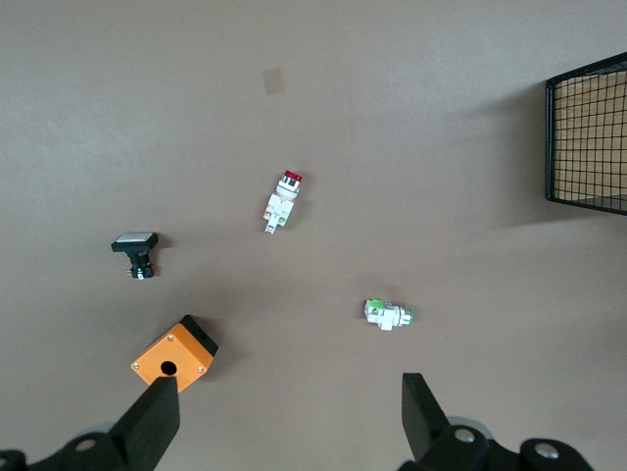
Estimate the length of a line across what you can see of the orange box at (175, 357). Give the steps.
True size ≈ 7.4 cm
Endpoints: (157, 338), (195, 379)
Size in pixels = √((195 - 157)² + (379 - 338)²) = 56 px
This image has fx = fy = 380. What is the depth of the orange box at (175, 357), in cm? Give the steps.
Distance from the camera = focal length · true size / size in pixels = 380 · 7.4 / 56 = 50.2 cm
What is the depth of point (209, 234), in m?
0.527
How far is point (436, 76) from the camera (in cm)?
47.8
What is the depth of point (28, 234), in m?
0.529
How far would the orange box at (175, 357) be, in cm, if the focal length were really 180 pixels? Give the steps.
Distance from the camera = focal length · true size / size in pixels = 180 · 7.4 / 56 = 23.8 cm
